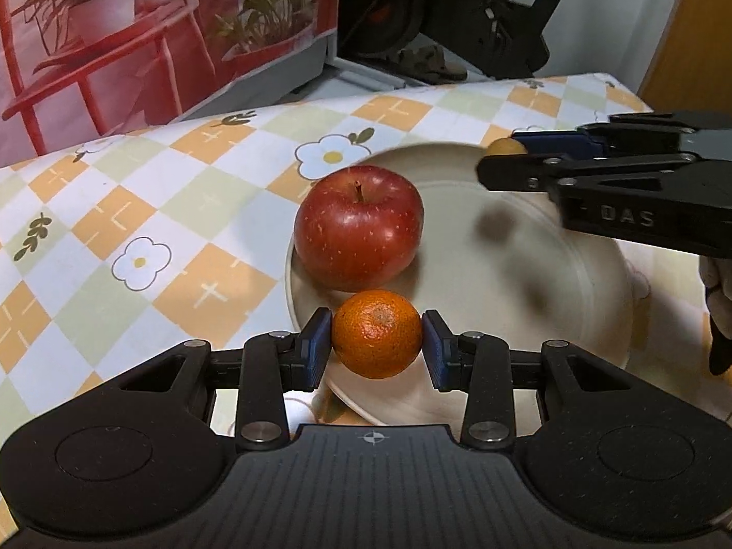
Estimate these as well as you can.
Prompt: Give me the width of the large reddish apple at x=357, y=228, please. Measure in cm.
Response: 5.8

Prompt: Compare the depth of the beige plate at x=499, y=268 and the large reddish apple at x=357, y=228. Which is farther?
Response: beige plate

